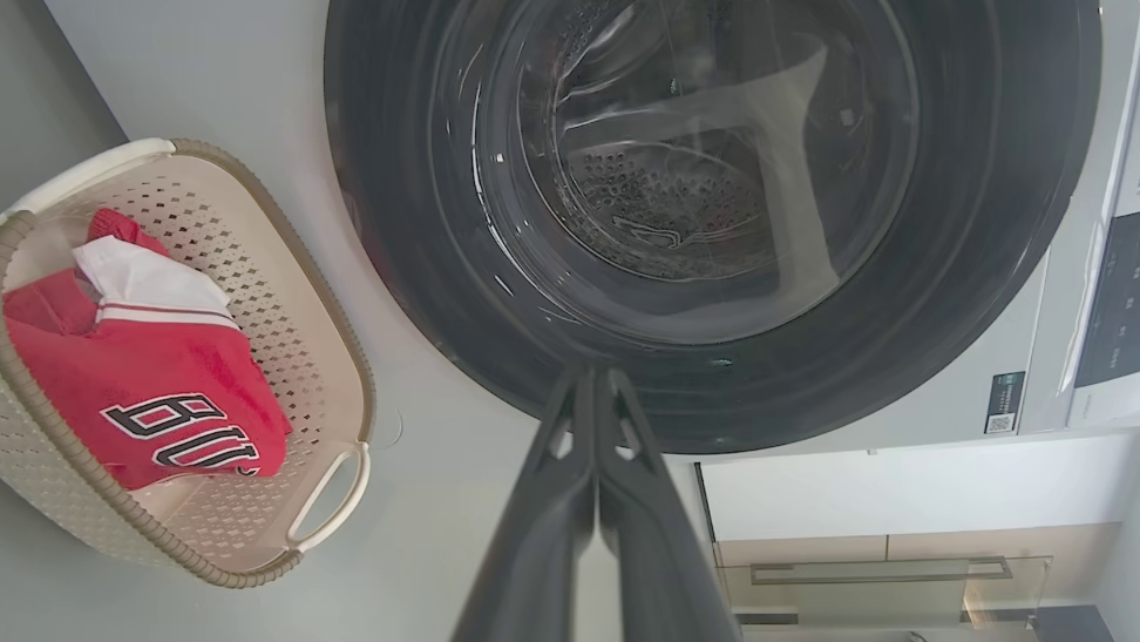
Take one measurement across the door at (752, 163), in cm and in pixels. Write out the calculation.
True size: about 44.1 cm
Opposite edges: (334, 163), (1083, 163)
Size in pixels = 1083 - 334 = 749 px
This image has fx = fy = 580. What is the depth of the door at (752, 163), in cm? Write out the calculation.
Depth = focal length * true size / size in pixels = 580 * 44.1 / 749 = 34.1 cm
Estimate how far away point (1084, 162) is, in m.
0.305
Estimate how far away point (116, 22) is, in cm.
37.3
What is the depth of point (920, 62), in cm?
34.1
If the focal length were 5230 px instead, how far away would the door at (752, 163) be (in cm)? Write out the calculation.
Depth = focal length * true size / size in pixels = 5230 * 44.1 / 749 = 307.9 cm
